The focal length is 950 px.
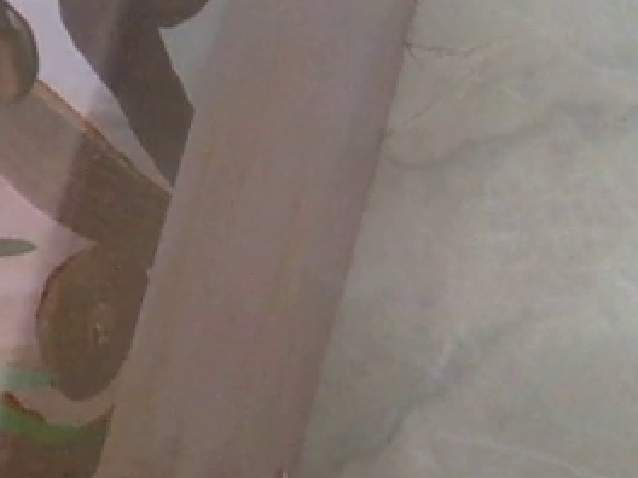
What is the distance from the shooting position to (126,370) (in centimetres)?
8.2

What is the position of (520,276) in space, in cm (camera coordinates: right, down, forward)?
(2.9, 0.6, 14.2)

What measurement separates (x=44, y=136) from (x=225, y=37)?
0.084 ft

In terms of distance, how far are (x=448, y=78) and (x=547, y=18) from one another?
1.7 centimetres

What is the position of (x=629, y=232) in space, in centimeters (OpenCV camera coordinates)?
(4.4, -0.1, 13.9)

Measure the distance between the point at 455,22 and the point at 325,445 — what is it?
0.225ft

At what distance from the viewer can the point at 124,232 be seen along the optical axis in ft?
0.255

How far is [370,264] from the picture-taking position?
0.485 ft

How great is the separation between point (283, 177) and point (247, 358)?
0.071ft

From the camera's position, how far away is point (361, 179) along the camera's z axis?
14.4cm

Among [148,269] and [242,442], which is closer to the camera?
[148,269]

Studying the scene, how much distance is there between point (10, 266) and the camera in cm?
6.8

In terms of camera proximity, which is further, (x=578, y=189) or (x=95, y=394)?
(x=578, y=189)

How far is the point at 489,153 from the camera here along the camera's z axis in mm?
146

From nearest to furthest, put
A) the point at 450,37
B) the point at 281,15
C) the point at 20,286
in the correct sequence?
the point at 20,286 → the point at 281,15 → the point at 450,37

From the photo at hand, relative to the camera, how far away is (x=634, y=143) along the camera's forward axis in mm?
141

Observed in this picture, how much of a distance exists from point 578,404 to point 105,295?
83mm

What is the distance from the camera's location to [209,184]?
0.092 m

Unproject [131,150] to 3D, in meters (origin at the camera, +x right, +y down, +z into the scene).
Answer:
(-0.015, -0.007, 0.077)

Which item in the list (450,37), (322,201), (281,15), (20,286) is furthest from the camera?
(450,37)

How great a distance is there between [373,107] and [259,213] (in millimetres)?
42

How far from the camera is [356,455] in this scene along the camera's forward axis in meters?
0.143
